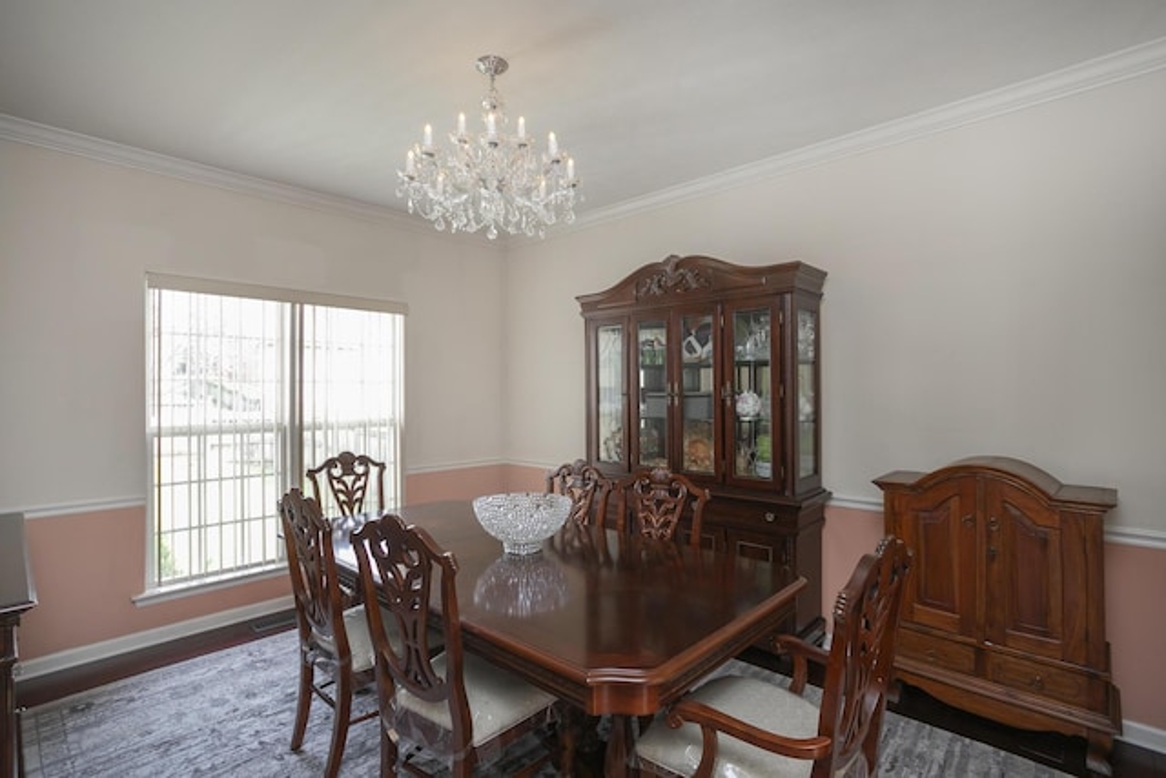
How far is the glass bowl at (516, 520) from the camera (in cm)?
221.5
